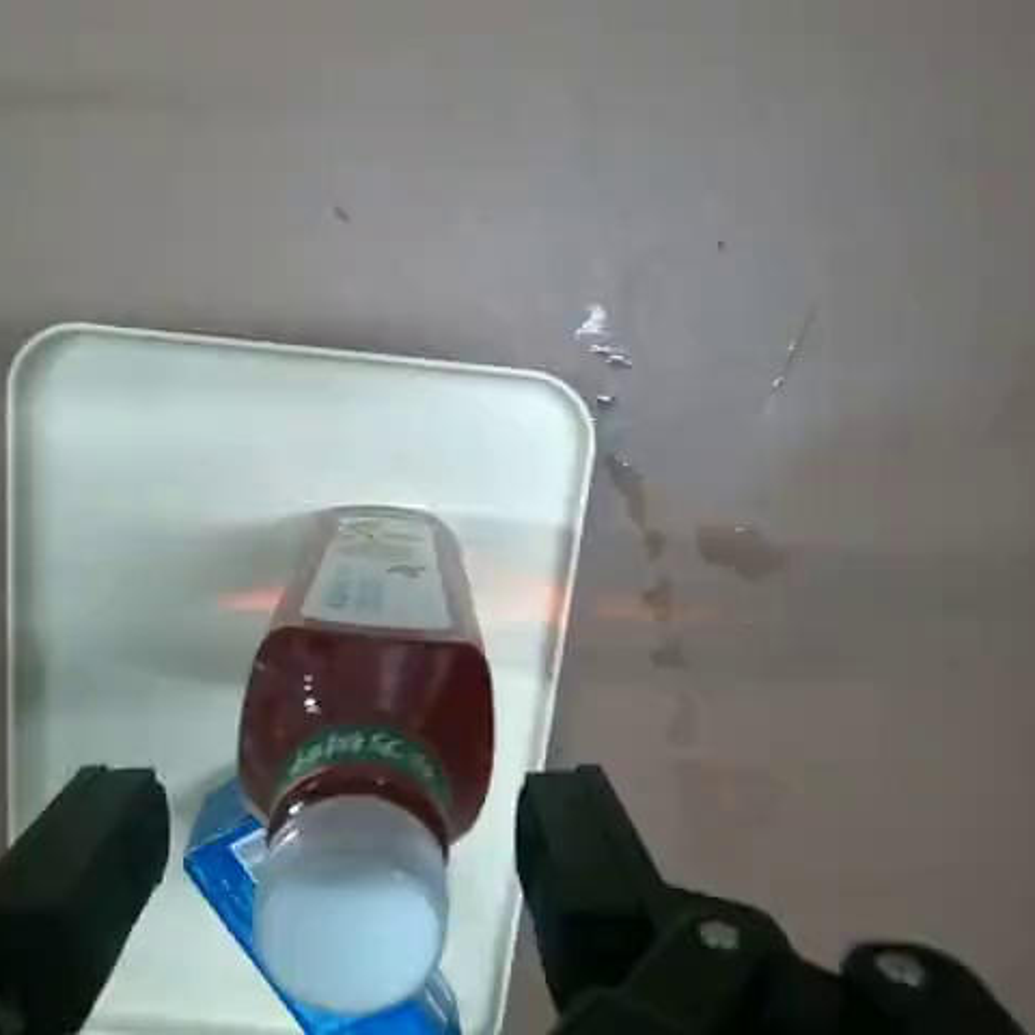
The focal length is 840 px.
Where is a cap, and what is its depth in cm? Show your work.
Pixel: (354, 872)
Edge pixels: (255, 905), (447, 905)
Size in the image = 447 - 255 = 192 px
True size ≈ 3.8 cm
Distance = focal length * true size / size in the image = 840 * 3.8 / 192 = 16.6 cm
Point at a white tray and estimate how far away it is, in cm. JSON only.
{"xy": [171, 458], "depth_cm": 38.9}
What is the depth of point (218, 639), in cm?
40.9
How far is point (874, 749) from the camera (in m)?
0.424
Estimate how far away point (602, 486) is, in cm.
39.3
